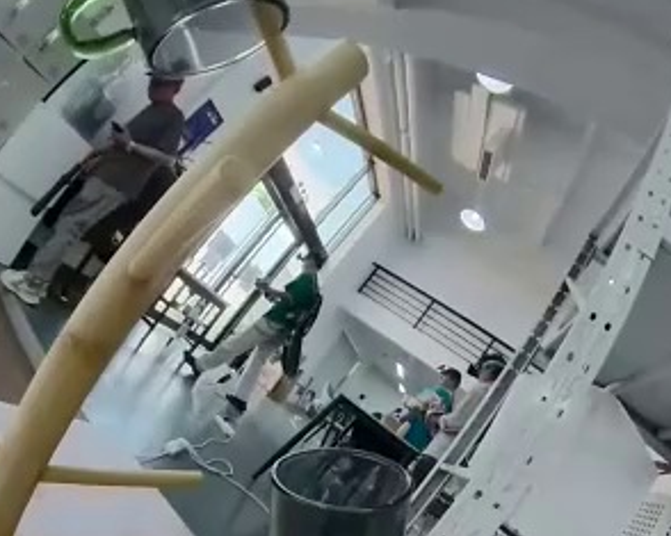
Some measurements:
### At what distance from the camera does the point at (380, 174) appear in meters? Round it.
6.8

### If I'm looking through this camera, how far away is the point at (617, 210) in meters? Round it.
0.9

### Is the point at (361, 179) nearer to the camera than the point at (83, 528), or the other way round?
point at (83, 528)

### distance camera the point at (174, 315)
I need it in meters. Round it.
3.5

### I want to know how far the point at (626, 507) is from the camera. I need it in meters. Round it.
0.4

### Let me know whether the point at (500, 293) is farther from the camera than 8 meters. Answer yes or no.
no

